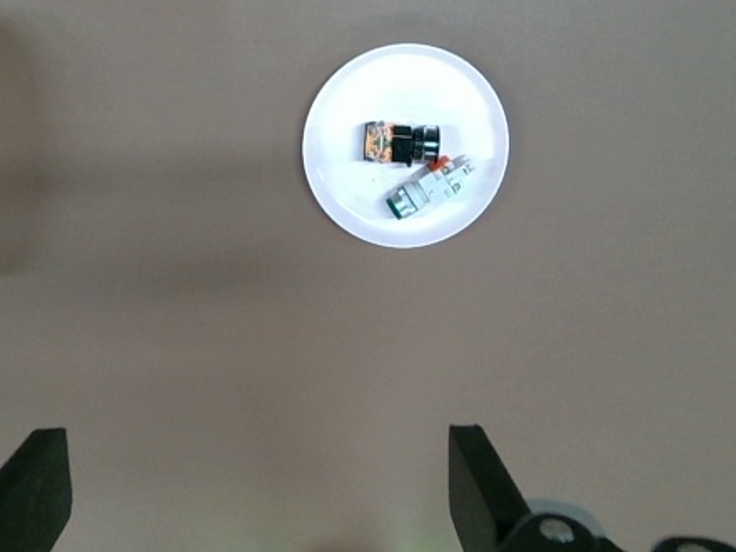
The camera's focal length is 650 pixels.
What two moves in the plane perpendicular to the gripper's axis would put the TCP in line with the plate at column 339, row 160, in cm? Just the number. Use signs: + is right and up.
5.1, 4.9
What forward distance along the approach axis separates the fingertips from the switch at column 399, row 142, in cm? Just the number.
41.9
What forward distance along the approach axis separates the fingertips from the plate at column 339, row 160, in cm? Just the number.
44.0
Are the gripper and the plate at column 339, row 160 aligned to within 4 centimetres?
no
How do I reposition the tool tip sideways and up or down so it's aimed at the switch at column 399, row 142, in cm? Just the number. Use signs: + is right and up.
10.3, 6.7
